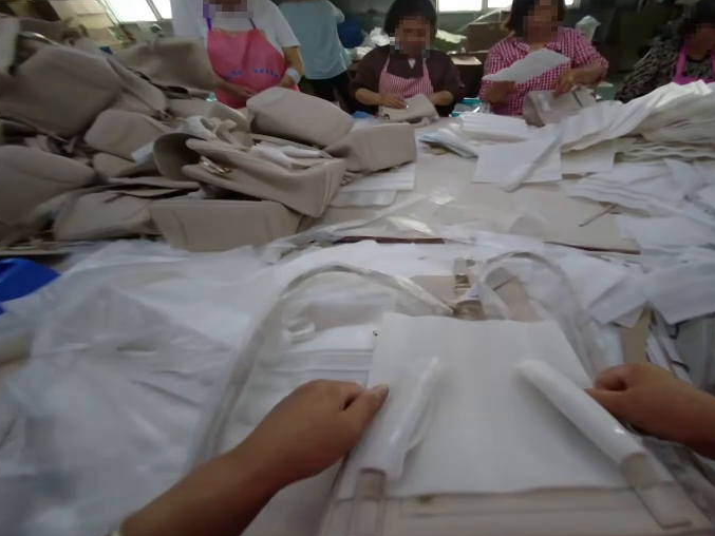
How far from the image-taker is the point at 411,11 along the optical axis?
117.9 cm

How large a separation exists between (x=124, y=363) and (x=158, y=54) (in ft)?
3.64

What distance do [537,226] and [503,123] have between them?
26.92 inches

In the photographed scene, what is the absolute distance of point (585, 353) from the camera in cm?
38.5

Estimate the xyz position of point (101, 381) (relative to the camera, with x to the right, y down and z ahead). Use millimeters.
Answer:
(-284, 169, 487)

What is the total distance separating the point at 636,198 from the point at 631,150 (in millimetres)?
258

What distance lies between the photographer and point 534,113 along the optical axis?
1104 mm

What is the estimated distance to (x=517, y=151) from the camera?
0.83 metres

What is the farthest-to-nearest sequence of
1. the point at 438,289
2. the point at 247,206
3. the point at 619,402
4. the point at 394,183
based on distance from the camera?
the point at 394,183 → the point at 247,206 → the point at 438,289 → the point at 619,402

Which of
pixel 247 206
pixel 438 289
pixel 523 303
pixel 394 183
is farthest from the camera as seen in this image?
pixel 394 183

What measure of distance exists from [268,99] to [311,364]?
91.3 centimetres

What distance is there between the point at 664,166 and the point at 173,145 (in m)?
1.08

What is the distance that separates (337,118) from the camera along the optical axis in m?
0.95

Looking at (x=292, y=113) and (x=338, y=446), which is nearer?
(x=338, y=446)

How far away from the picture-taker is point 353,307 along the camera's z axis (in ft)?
1.68

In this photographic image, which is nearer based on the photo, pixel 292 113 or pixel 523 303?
pixel 523 303

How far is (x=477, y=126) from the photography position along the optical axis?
97.3 centimetres

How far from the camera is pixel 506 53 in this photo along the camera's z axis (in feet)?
3.79

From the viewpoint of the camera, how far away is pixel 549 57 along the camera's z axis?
94.6 centimetres

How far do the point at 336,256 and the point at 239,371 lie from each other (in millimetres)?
287

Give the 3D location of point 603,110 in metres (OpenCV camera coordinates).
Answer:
(0.695, -0.596, 0.741)

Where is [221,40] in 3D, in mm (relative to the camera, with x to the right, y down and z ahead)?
(-537, -1217, 1336)

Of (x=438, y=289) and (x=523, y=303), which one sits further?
(x=438, y=289)
